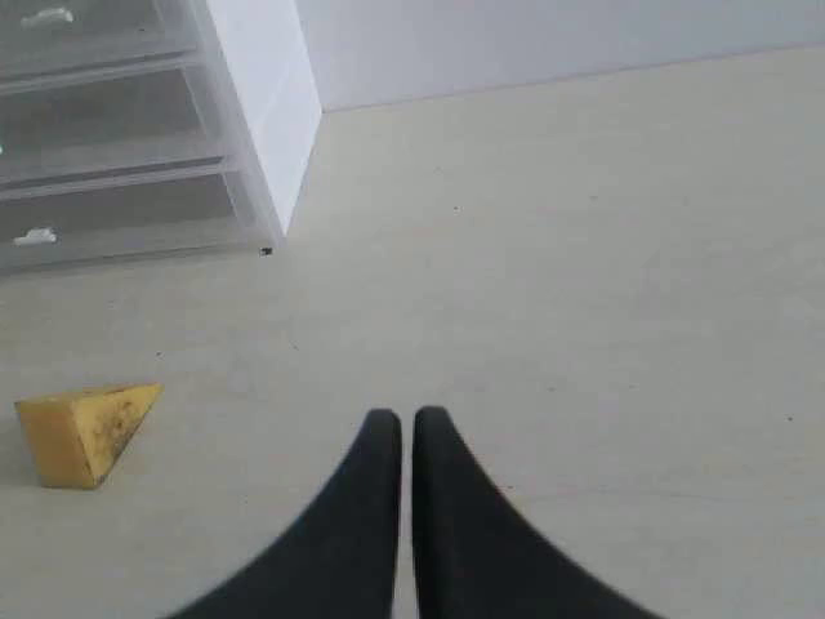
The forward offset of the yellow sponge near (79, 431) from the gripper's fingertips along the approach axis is 16.7 cm.
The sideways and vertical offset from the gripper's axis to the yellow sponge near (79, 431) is 15.8 cm left and 10.4 cm down.
